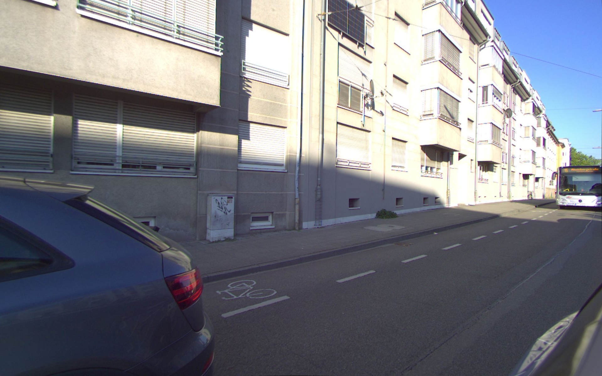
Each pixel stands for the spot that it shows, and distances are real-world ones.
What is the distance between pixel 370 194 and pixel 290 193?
4319 millimetres

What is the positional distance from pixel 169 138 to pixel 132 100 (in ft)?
3.57

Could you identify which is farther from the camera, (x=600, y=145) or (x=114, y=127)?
(x=600, y=145)

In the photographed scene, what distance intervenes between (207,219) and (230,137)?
212 centimetres

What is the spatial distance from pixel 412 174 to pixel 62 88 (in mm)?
13555

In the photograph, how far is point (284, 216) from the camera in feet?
30.5

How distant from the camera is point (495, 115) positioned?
74.8 ft

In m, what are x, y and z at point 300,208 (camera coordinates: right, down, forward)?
(0.10, 0.72, 9.56)

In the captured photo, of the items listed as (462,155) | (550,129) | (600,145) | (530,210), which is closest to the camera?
(530,210)

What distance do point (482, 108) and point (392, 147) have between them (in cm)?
1401

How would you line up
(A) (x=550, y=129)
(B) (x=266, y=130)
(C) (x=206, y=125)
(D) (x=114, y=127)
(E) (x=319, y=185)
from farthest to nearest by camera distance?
(A) (x=550, y=129)
(E) (x=319, y=185)
(B) (x=266, y=130)
(C) (x=206, y=125)
(D) (x=114, y=127)

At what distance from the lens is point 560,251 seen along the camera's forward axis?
7026 millimetres

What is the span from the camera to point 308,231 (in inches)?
356

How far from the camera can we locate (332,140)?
10.5 meters

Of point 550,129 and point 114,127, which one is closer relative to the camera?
point 114,127

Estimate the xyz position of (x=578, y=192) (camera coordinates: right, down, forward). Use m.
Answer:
(18.60, 0.51, 20.58)

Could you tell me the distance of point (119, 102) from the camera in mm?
6751

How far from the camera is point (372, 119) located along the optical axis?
12435 millimetres

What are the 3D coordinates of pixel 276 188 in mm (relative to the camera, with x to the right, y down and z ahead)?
(-597, 117, 9130)

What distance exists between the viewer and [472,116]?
71.6 feet

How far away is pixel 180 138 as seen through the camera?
753 cm

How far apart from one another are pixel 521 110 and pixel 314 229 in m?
36.1
